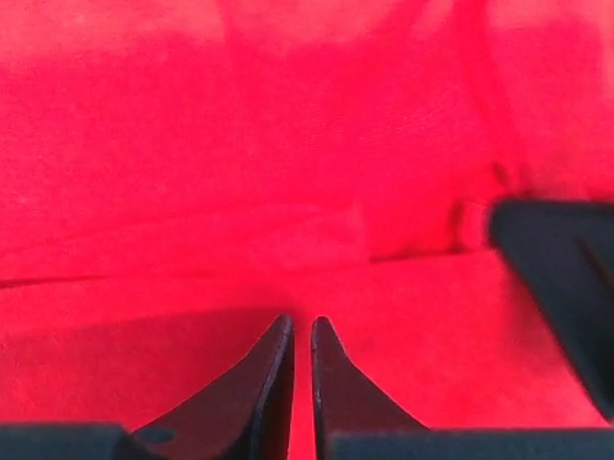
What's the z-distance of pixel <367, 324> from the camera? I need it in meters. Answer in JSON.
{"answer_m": 0.175}
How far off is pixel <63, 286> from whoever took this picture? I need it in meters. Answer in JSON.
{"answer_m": 0.140}
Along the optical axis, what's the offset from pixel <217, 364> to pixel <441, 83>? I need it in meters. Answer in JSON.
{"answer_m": 0.032}
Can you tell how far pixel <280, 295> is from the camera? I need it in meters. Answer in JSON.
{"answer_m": 0.163}
